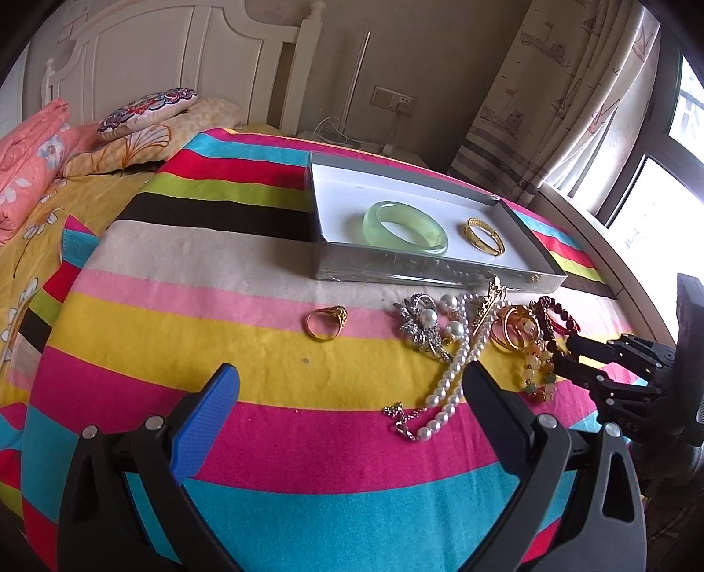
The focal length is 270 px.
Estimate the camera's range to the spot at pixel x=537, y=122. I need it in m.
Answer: 0.596 m
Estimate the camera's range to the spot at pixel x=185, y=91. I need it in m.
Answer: 0.590 m
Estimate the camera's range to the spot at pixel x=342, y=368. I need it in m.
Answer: 0.144 m
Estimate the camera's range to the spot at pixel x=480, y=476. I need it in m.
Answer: 0.113 m
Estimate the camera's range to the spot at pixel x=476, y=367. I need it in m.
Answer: 0.097 m
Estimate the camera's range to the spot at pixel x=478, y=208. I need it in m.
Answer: 0.361 m
